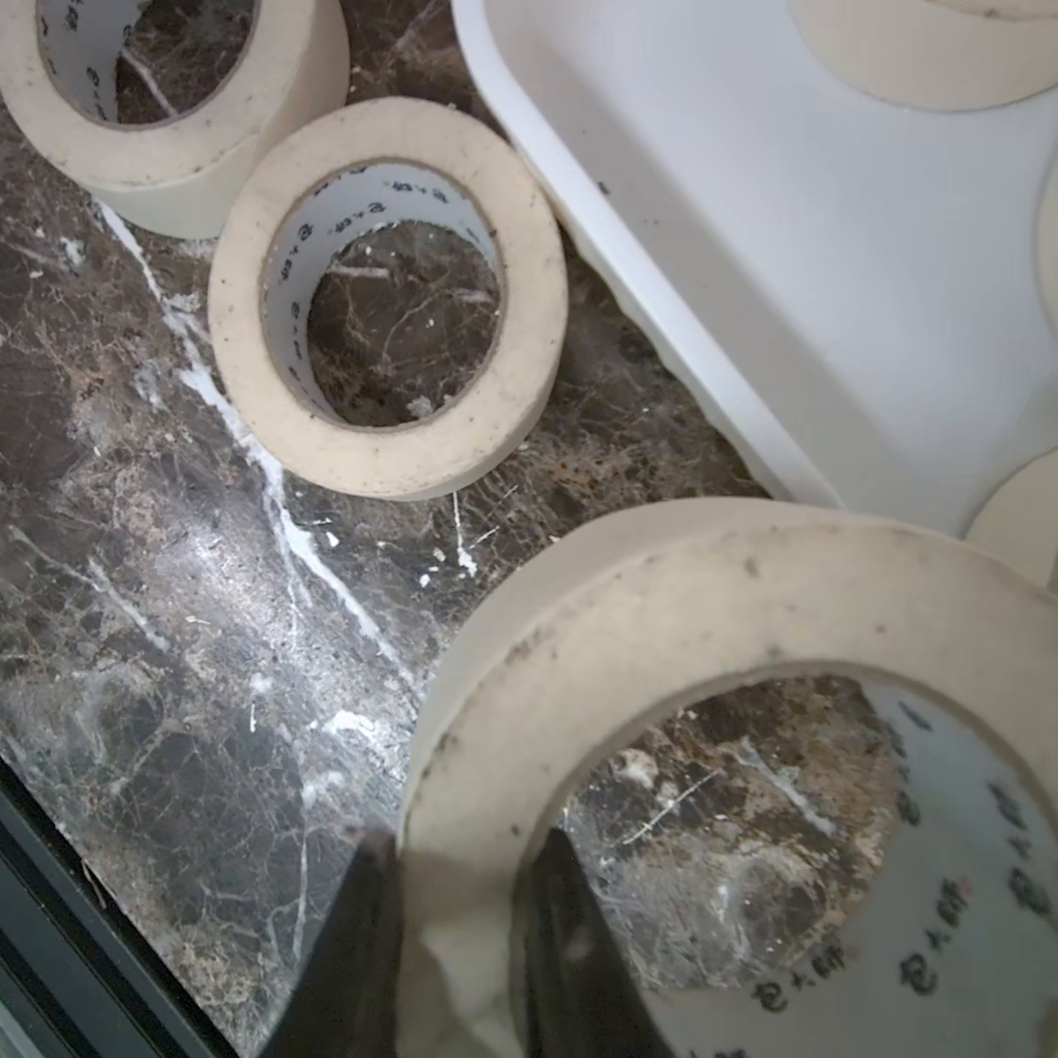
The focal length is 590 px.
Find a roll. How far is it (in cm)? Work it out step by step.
Position in the image: (387, 163)
Endpoints: (212, 264), (563, 330)
Apparent size = sqrt((563 - 212)^2 + (330 - 264)^2) = 357 px
Actual size ≈ 11.5 cm
Distance from the camera = focal length * actual size / apparent size = 590 * 11.5 / 357 = 19.0 cm
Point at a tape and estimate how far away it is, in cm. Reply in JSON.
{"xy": [163, 170], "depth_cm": 19.5}
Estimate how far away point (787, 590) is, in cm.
7.8
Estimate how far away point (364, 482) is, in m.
0.187
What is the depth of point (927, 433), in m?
0.198
